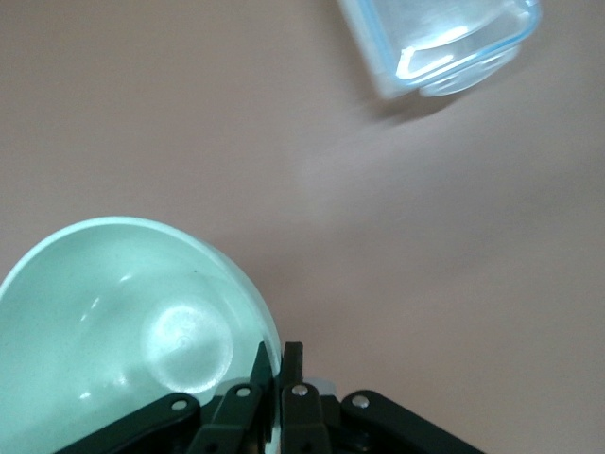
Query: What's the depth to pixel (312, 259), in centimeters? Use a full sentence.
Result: Pixel (312, 259) sits 38.8 centimeters from the camera.
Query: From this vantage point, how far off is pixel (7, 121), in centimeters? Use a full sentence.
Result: The camera is separated from pixel (7, 121) by 39.4 centimeters.
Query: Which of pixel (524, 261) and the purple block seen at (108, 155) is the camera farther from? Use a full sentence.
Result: I can't spot any purple block.
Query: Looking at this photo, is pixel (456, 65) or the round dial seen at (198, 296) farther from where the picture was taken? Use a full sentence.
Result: This photo doesn't show any round dial.
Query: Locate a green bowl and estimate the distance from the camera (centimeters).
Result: (124, 313), 19.4 centimeters
